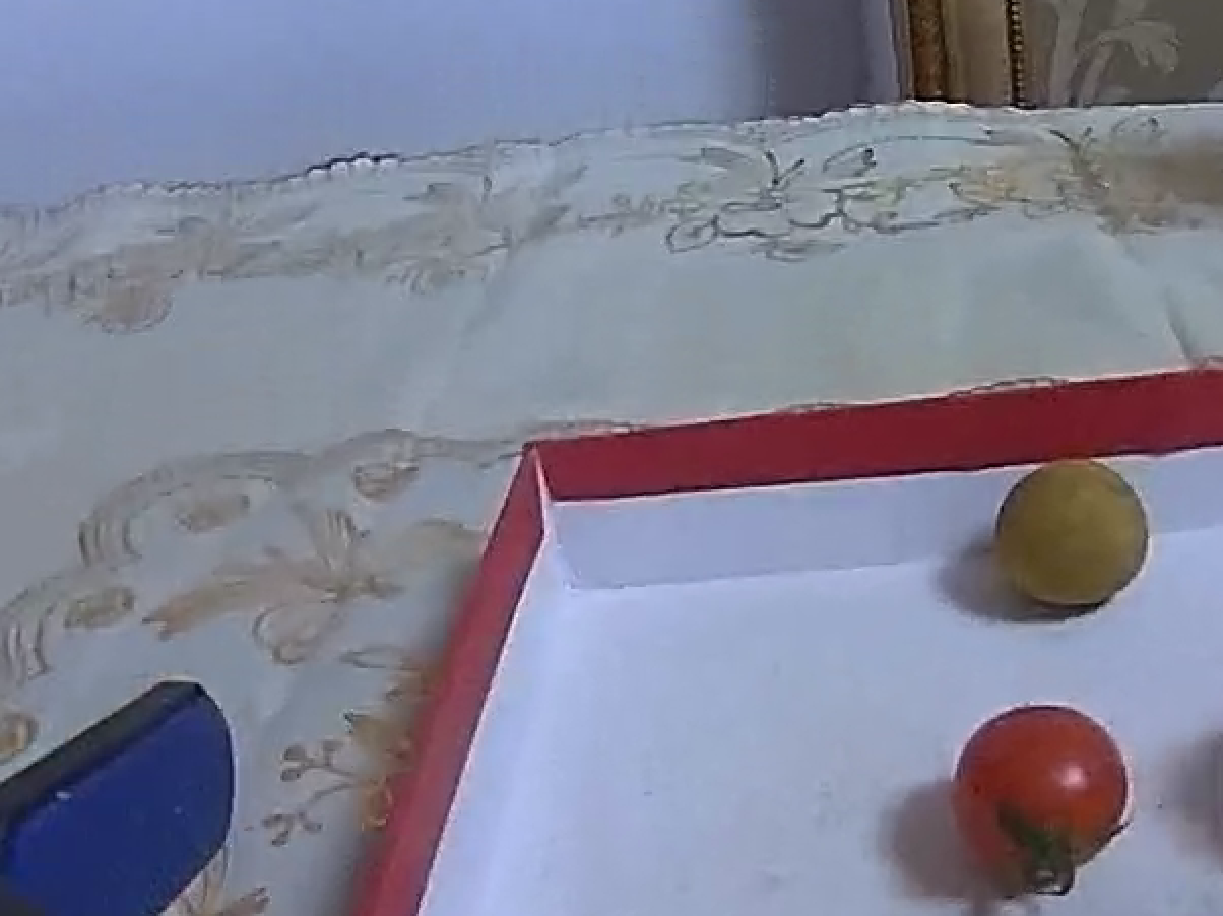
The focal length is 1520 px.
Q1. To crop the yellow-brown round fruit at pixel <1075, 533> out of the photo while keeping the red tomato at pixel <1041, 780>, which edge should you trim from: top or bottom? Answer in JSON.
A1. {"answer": "top"}

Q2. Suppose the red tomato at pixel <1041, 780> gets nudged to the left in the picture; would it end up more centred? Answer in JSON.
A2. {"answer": "yes"}

